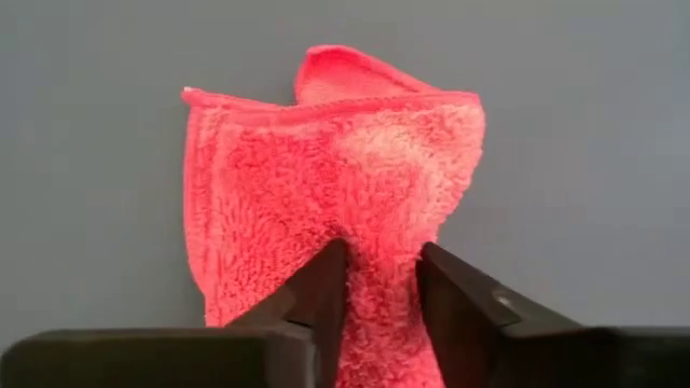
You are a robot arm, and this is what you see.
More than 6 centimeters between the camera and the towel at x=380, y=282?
Yep

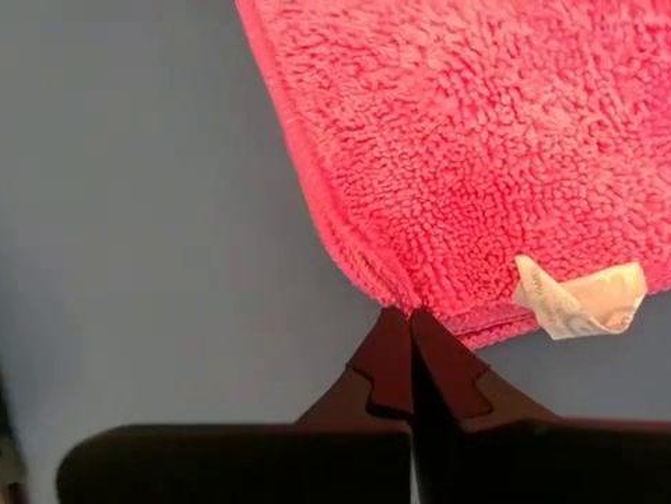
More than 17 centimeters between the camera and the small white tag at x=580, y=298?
Nope

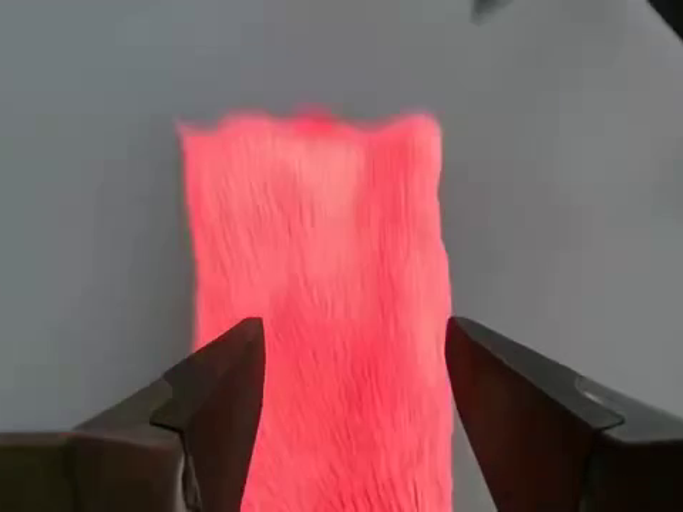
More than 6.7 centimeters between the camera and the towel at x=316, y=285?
Yep

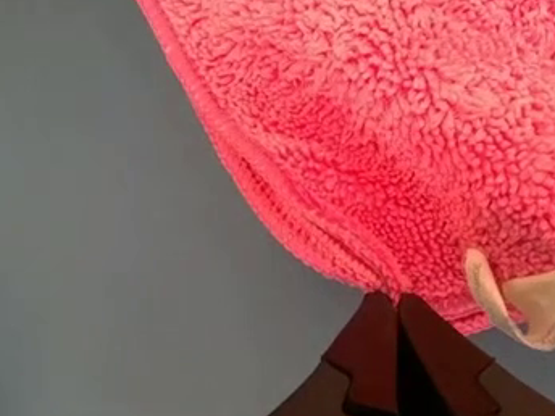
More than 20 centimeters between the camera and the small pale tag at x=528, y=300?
Nope

